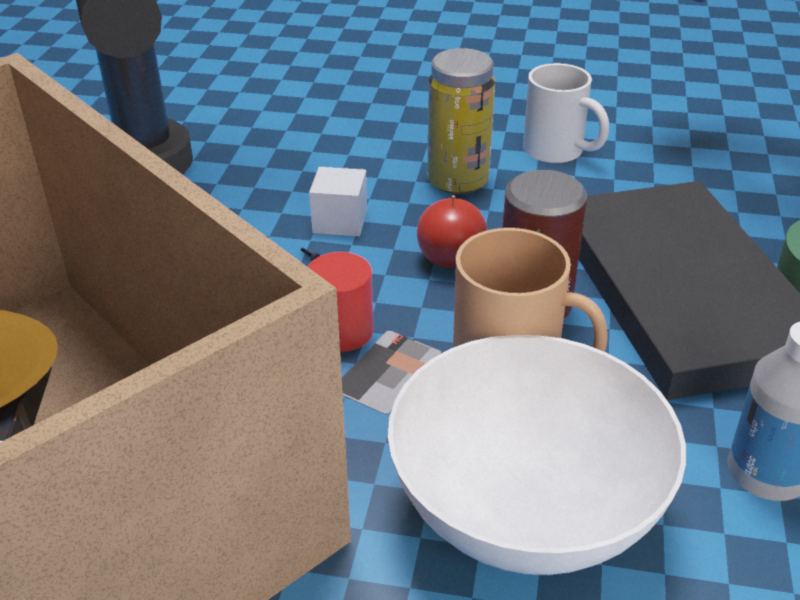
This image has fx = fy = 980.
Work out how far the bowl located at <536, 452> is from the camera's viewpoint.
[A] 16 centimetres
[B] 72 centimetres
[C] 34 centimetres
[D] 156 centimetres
[B] 72 centimetres
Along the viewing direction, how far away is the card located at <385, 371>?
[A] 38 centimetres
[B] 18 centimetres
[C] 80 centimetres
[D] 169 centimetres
[C] 80 centimetres
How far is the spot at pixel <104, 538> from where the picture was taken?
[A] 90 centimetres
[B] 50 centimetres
[B] 50 centimetres
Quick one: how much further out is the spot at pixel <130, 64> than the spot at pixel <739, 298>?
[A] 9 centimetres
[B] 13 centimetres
[B] 13 centimetres
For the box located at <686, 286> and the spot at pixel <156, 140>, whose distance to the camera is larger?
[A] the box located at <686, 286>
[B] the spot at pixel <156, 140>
[B] the spot at pixel <156, 140>
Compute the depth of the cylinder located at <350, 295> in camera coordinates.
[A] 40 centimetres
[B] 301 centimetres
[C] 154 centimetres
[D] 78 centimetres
[D] 78 centimetres
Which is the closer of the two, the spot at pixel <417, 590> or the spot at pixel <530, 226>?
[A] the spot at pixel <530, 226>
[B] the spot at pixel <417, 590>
[B] the spot at pixel <417, 590>
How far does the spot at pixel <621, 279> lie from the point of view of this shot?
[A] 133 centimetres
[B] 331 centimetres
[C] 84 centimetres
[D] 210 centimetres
[C] 84 centimetres
